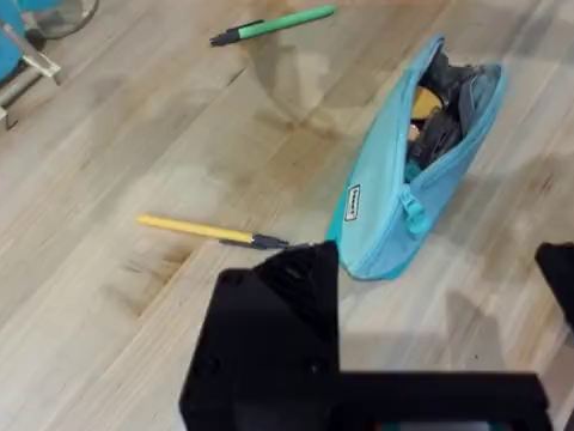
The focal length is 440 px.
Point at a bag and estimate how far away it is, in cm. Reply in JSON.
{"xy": [389, 207], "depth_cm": 33.0}
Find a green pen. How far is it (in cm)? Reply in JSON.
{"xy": [254, 29], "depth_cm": 48.2}
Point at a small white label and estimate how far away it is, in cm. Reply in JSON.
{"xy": [352, 199], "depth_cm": 37.9}
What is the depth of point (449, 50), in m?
0.491
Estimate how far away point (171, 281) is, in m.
0.399
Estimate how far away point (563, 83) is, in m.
0.484
